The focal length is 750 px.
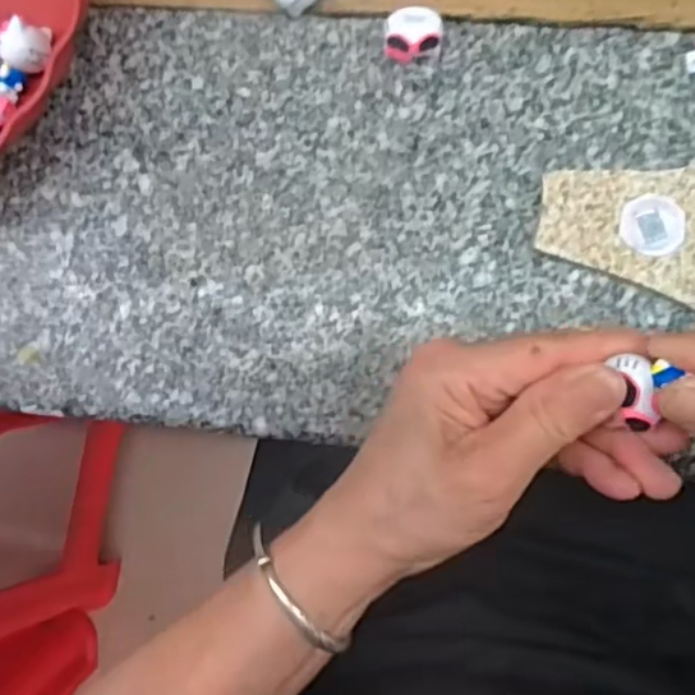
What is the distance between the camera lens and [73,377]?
0.356 m

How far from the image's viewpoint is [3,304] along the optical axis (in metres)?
0.358

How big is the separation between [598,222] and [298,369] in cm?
14.8

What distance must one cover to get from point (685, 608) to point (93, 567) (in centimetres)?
79.6

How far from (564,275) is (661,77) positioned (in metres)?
0.099

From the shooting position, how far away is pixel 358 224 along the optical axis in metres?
0.352

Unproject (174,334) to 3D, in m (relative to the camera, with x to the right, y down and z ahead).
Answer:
(-0.085, -0.007, 0.354)

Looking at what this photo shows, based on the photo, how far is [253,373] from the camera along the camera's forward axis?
351 millimetres

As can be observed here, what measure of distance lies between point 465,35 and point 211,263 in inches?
6.30

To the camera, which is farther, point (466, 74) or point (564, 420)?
point (466, 74)

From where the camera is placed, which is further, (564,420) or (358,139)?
(358,139)

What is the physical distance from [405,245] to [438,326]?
4.0 centimetres

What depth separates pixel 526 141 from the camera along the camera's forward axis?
35.0 centimetres

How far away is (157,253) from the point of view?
0.355m

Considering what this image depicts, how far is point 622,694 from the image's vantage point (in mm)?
377

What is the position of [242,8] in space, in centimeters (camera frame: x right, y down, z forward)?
(-5.3, -16.5, 35.8)

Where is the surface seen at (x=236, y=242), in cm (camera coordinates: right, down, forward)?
(-5.5, -5.1, 35.4)

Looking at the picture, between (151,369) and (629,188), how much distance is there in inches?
9.12

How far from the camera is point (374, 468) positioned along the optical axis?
10.75 inches

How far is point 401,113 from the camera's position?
353 mm
